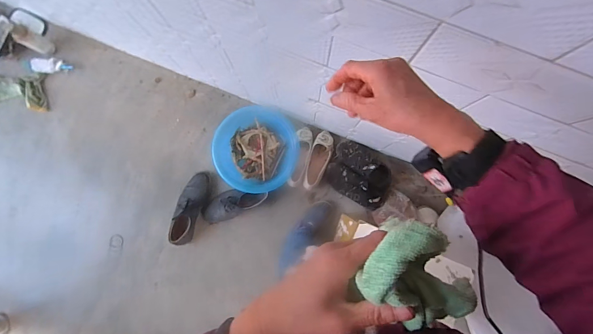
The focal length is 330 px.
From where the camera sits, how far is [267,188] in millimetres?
1153

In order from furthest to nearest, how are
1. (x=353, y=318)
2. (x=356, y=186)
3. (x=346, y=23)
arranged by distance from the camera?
(x=356, y=186), (x=346, y=23), (x=353, y=318)

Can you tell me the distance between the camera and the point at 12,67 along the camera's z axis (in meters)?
1.33

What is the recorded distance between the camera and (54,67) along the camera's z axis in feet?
4.10

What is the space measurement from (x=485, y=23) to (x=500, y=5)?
0.114 feet

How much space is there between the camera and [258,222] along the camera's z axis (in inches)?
49.57

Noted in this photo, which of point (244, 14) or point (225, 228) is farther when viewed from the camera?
point (225, 228)

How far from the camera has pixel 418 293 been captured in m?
0.25

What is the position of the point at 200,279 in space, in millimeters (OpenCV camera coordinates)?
(-369, 434, 1274)

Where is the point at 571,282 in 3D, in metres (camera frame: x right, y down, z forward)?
(0.207, 0.086, 0.248)

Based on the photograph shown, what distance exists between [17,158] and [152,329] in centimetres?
84.7

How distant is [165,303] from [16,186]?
2.443 feet

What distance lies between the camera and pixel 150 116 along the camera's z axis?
1.29 m

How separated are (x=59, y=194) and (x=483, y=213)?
4.787 feet

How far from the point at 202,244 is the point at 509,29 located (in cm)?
117.3

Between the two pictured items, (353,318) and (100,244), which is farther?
(100,244)

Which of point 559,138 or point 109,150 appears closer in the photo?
point 559,138

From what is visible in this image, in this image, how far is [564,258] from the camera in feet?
0.82

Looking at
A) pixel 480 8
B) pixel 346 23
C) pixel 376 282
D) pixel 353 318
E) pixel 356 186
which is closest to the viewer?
pixel 376 282

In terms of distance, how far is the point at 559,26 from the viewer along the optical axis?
0.32 meters

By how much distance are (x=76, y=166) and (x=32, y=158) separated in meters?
0.20

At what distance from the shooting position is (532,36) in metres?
0.35

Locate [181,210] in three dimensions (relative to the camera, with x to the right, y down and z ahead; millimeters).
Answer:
(-406, 153, 1167)
